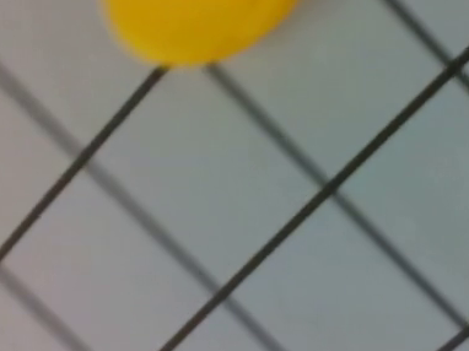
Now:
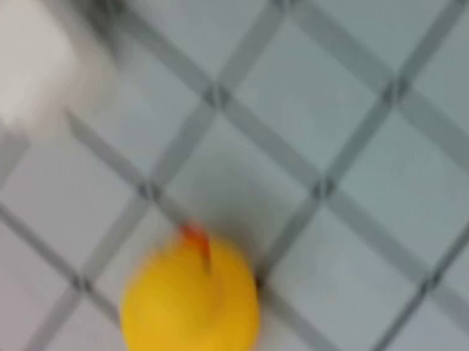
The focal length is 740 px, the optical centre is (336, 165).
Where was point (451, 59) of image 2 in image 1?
out of view
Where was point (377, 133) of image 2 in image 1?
out of view
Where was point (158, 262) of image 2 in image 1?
out of view
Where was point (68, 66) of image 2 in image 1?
out of view
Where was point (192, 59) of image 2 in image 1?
out of view
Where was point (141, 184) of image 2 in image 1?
out of view
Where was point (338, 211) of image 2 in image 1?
out of view
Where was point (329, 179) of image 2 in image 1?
out of view
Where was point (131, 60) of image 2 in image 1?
out of view
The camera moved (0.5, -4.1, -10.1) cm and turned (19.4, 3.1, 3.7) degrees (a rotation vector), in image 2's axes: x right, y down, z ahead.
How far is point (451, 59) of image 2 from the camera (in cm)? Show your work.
In image 1: out of view, so can't triangulate
Depth by eye: about 27.9 cm
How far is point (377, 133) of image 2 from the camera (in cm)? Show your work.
In image 1: out of view, so can't triangulate
Depth by eye: about 28.1 cm
